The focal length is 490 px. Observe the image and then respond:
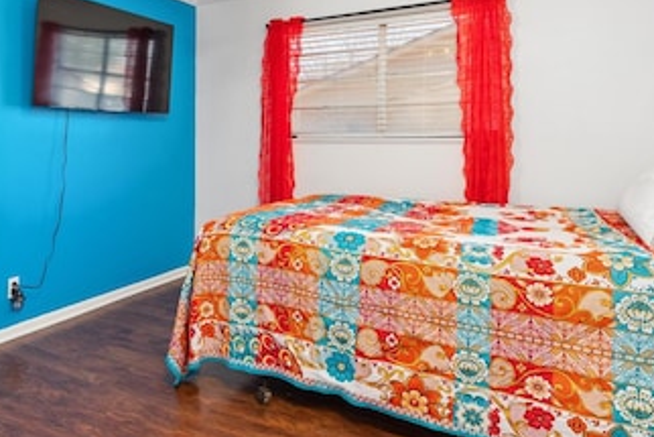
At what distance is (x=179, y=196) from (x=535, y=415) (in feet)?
9.86

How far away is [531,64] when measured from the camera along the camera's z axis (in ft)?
10.7

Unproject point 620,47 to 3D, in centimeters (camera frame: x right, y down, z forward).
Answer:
(172, -106, 313)

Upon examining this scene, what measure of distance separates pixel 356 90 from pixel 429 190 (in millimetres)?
894

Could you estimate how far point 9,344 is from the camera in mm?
2640

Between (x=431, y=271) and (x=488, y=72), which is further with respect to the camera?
(x=488, y=72)

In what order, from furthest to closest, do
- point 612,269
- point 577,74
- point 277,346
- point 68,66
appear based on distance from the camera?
point 577,74 → point 68,66 → point 277,346 → point 612,269

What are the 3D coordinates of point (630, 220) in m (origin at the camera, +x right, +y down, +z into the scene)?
(1.23, -0.03, 2.32)

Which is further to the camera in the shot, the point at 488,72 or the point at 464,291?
the point at 488,72

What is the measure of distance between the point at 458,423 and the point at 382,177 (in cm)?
198

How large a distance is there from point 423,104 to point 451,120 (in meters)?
0.22

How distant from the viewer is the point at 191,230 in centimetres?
429

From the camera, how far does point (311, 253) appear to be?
7.07 feet

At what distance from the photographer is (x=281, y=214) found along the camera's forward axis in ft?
8.35

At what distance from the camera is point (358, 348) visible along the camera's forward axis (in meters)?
2.13

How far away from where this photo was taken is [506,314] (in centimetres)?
192

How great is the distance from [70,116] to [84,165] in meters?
0.35

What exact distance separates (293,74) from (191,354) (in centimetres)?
227

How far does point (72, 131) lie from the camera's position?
2.92 m

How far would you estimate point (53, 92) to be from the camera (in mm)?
2618

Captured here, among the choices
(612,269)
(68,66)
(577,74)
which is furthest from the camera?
(577,74)

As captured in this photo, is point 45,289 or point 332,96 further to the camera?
point 332,96

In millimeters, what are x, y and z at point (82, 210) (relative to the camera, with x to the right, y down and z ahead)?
(-1662, -58, 3082)
